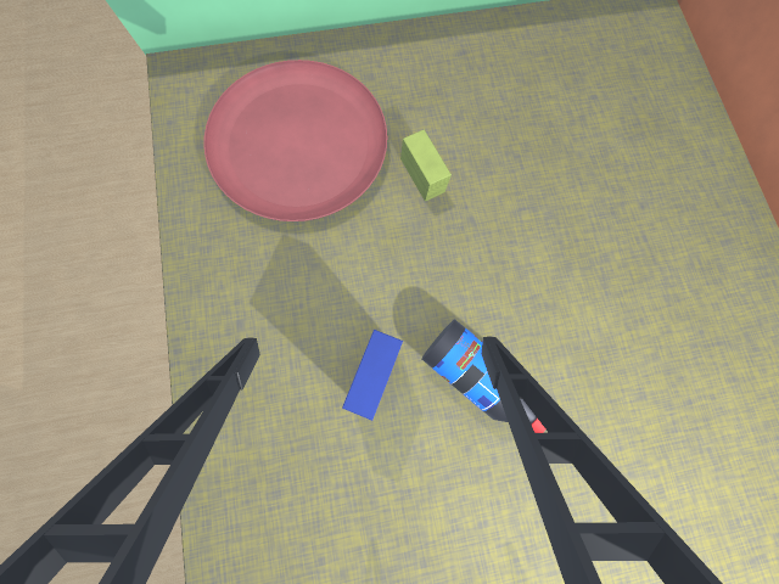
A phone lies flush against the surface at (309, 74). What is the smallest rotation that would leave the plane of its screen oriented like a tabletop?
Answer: Around 23°
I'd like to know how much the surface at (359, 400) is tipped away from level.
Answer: Around 0°
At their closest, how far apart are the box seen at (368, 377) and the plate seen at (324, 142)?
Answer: Around 16.1 centimetres
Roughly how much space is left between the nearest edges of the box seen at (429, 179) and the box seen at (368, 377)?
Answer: Around 19.1 centimetres
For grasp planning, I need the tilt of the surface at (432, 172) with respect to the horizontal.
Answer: Around 1°
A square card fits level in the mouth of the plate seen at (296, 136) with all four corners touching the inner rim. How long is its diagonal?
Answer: Around 23.1 centimetres
